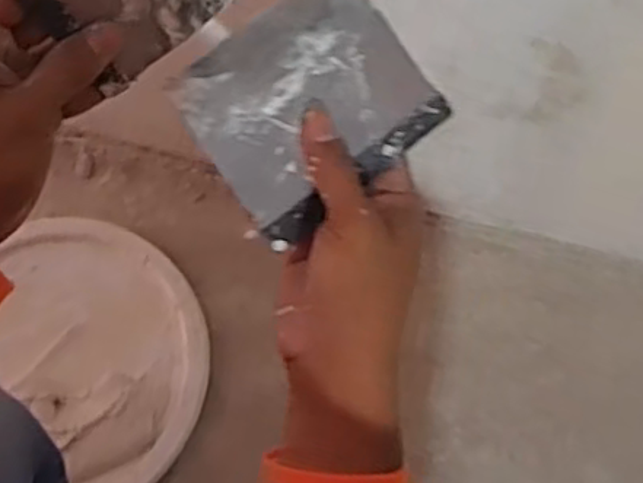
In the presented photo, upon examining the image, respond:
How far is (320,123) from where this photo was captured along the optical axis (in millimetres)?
442

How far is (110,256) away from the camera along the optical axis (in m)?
0.874

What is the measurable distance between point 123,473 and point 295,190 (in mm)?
443

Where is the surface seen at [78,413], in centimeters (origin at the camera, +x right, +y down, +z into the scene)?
(-22.3, 15.7, 79.4)

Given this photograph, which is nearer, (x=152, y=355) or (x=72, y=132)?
(x=152, y=355)

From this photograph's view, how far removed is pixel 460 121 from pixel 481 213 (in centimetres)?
14.3

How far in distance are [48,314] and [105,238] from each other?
0.094 m

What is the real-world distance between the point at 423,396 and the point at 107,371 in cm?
30.0

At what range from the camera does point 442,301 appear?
2.860 ft

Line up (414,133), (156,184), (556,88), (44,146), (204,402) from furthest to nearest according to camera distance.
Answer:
(156,184) > (204,402) > (556,88) > (414,133) > (44,146)

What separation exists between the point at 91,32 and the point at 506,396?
0.576 meters

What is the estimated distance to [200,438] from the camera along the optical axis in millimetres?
802

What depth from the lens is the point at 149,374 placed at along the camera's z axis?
2.708ft

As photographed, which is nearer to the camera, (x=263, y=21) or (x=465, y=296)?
(x=263, y=21)

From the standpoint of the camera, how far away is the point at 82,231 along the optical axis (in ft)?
2.893

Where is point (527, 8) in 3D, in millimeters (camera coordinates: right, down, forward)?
(144, -163, 603)

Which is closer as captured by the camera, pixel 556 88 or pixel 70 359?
pixel 556 88

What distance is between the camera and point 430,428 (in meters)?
0.822

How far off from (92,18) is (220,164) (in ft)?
0.317

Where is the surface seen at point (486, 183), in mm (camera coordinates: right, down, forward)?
(157, -57, 837)

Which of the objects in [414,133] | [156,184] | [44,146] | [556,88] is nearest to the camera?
[44,146]

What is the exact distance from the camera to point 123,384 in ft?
2.677

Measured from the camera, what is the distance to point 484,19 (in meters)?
0.623
